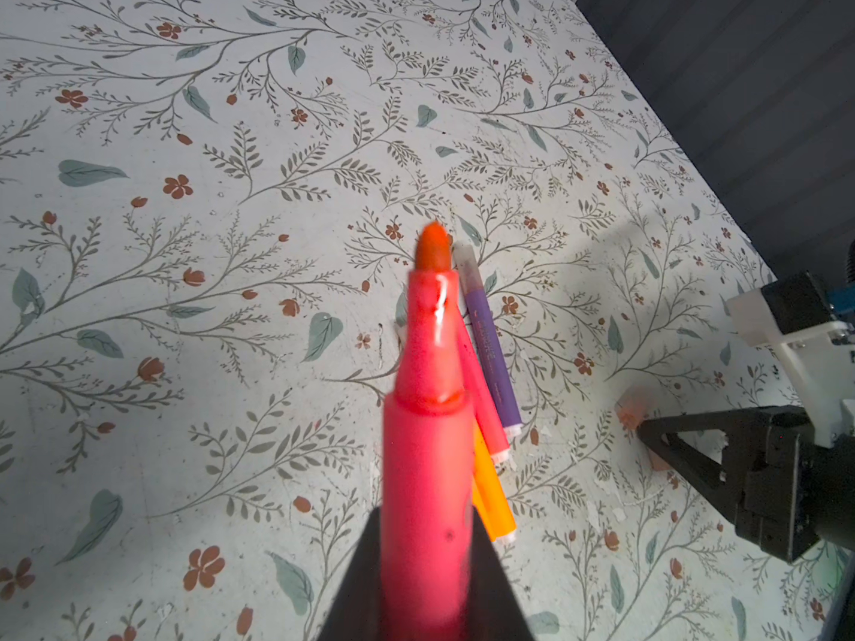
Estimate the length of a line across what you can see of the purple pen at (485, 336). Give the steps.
Physical span ≈ 13.7 cm
Edge pixels: (458, 243), (514, 437)
Span in the image = √((514 − 458)² + (437 − 243)²) = 202 px
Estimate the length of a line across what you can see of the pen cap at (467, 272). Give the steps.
Physical span ≈ 3.7 cm
Edge pixels: (459, 243), (473, 290)
Span in the image = √((473 − 459)² + (290 − 243)²) = 49 px
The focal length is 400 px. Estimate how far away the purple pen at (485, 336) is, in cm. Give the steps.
Depth = focal length × physical span ÷ span in the image = 400 × 13.7 ÷ 202 = 27.1 cm
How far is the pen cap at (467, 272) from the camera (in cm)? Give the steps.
Depth = focal length × physical span ÷ span in the image = 400 × 3.7 ÷ 49 = 30.2 cm
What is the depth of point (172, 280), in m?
0.229
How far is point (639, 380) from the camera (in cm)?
34.2
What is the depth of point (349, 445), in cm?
23.1
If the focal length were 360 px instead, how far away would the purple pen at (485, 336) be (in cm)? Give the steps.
Depth = focal length × physical span ÷ span in the image = 360 × 13.7 ÷ 202 = 24.4 cm
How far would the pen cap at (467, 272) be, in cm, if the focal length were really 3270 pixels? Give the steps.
Depth = focal length × physical span ÷ span in the image = 3270 × 3.7 ÷ 49 = 246.9 cm
